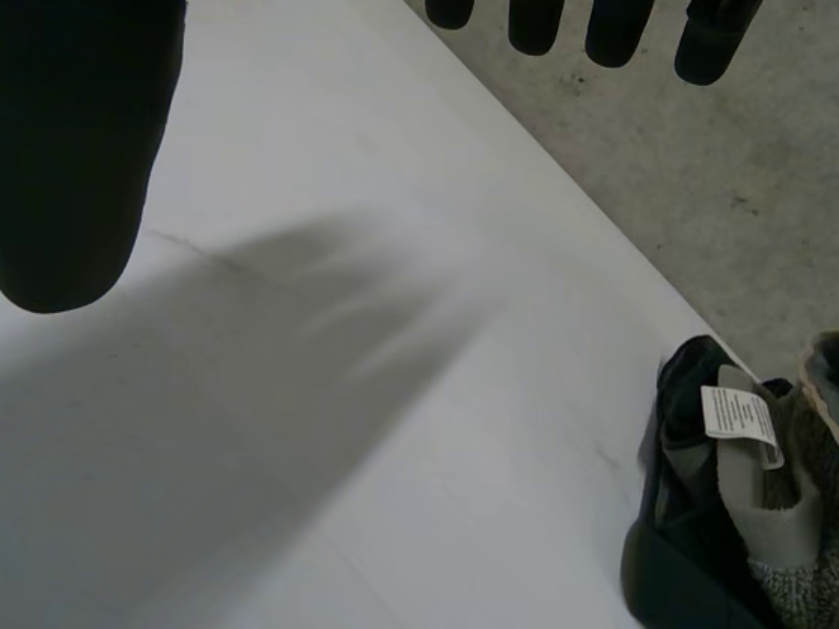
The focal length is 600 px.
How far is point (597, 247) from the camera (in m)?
0.53
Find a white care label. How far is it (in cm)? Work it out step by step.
Pixel: (740, 417)
Edges: (701, 399), (776, 438)
Apparent size = √((776 - 701)² + (438 - 399)²) = 85 px
Real size ≈ 3.8 cm
Depth = focal length · real size / apparent size = 600 · 3.8 / 85 = 26.8 cm
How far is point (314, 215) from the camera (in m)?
0.27
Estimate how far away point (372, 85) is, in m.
0.42
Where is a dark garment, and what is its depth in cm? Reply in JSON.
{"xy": [671, 569], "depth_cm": 23.4}
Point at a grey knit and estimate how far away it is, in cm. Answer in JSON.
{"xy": [830, 540], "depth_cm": 21.6}
